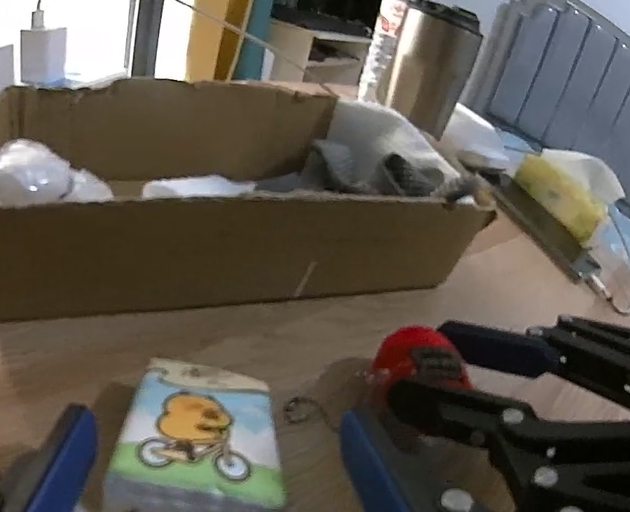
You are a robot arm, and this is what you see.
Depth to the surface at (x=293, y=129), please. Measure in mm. Relative to the camera, the surface at (x=293, y=129) sits at a depth of 285 millimeters.
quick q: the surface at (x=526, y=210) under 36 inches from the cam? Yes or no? yes
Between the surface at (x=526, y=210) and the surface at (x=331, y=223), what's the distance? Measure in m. Straight-line distance, the surface at (x=526, y=210) to the surface at (x=331, y=223): 0.333 meters.
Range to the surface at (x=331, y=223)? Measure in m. The depth of the surface at (x=331, y=223) is 0.179 meters.
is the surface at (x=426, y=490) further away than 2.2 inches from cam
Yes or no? yes
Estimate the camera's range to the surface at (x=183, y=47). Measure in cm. The depth of the surface at (x=183, y=47) is 91.8 centimeters.
